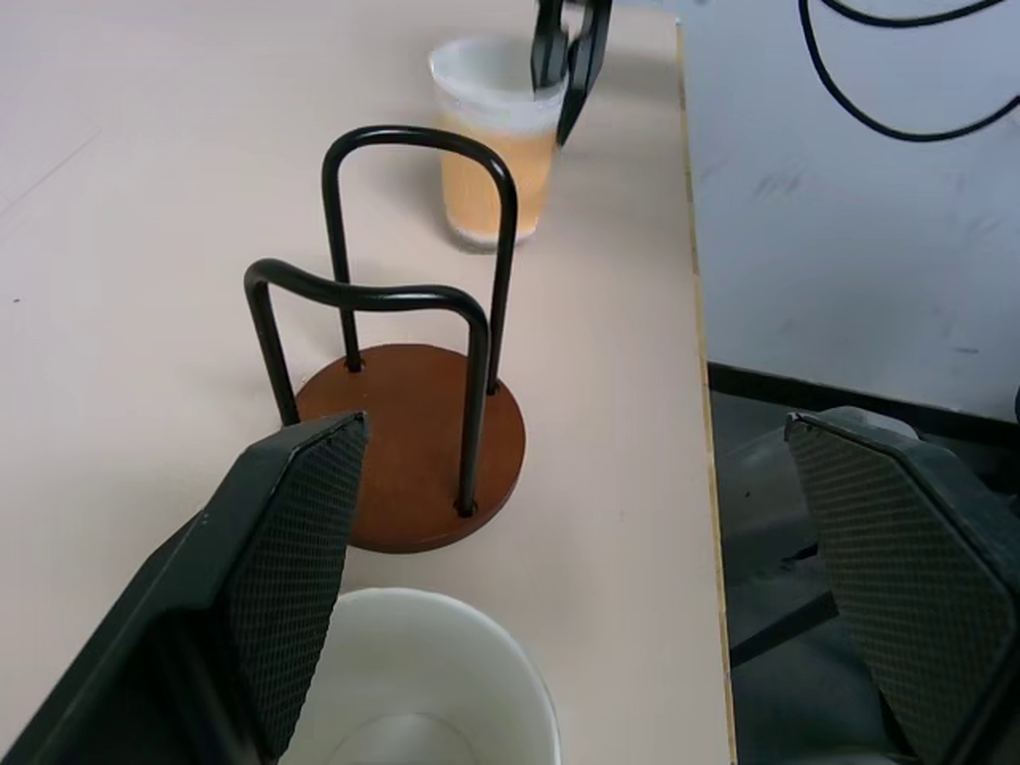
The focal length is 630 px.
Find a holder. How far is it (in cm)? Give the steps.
Pixel: (419, 506)
Edge pixels: (376, 126), (391, 551)
Apparent size = √((391 − 376)² + (551 − 126)²) = 425 px
Physical size ≈ 15.3 cm
Depth = focal length × physical size ÷ apparent size = 630 × 15.3 ÷ 425 = 22.7 cm
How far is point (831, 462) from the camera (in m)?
0.091
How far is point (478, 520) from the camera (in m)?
0.248
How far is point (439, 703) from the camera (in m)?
0.188
